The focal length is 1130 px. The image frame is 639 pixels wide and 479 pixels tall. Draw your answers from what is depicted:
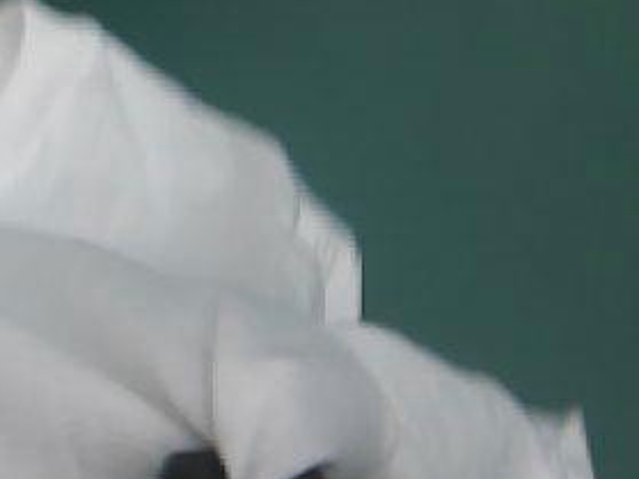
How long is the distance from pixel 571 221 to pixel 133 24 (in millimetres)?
166

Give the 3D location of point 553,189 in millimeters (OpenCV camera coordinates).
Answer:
(77, -17, 386)

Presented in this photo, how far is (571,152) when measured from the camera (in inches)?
15.35

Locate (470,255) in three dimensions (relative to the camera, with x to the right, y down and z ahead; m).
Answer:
(0.050, 0.005, 0.380)

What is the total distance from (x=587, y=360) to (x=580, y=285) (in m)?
0.03

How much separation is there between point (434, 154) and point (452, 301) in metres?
0.05

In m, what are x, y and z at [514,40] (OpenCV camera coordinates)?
(0.067, -0.069, 0.401)

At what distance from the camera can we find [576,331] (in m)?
0.37

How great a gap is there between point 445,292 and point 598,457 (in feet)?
0.23

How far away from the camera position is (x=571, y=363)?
0.37 meters

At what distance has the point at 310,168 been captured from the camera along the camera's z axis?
387mm

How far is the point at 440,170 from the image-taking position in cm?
38.7

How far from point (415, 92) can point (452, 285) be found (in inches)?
2.71

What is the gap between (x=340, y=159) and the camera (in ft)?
1.27

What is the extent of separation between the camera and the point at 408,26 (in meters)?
0.40

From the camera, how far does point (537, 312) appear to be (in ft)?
1.23

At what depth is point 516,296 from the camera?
0.38 metres

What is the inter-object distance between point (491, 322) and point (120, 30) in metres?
0.16
